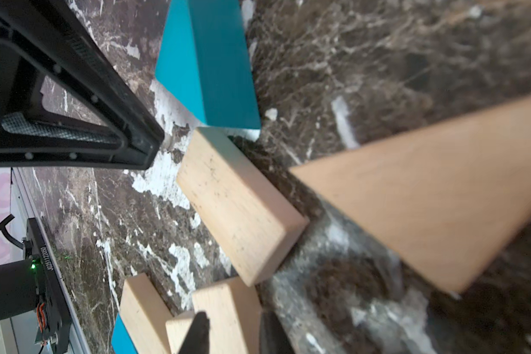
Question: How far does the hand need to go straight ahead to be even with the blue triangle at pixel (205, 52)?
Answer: Roughly 1.8 inches.

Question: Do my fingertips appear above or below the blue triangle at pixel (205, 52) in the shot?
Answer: The fingertips appear below the blue triangle at pixel (205, 52) in the shot.

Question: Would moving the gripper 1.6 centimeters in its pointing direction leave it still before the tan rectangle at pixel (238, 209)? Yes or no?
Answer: Yes.

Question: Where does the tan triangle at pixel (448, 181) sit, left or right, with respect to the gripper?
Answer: Right, judging by the image.

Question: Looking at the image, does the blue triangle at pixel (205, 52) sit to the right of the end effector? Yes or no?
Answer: No.

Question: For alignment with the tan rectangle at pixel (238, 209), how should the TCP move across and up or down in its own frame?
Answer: It's 0.1 inches right and 1.0 inches up.

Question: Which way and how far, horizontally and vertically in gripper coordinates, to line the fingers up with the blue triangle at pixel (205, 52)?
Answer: You'd move 0.4 inches left and 3.0 inches up.

